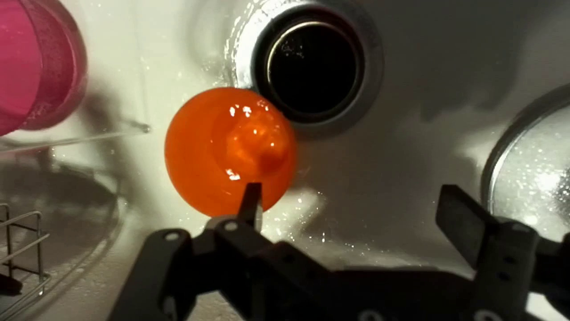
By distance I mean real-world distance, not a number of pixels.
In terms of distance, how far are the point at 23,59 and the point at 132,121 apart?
104mm

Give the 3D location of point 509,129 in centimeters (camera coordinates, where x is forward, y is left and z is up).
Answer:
(23.4, -15.9, 2.3)

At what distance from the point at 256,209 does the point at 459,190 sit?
0.091 m

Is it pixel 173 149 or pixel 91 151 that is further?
pixel 91 151

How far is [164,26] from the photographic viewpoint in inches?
10.24

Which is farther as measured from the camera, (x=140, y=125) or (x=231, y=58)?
(x=140, y=125)

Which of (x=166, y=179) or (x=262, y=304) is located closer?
(x=262, y=304)

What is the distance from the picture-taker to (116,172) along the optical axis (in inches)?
11.38

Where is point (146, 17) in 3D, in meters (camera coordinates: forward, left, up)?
(0.260, 0.112, 0.115)

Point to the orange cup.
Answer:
(227, 152)

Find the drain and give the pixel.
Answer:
[311, 67]

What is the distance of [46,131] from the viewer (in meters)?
0.289

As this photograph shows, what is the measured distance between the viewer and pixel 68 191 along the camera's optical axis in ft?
0.970

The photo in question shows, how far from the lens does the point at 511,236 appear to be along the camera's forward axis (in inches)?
4.35

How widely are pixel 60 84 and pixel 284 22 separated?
18.2 centimetres

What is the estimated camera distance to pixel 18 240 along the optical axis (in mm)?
310

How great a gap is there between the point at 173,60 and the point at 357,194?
7.22 inches

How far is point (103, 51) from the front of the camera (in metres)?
0.271

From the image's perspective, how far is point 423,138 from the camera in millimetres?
246
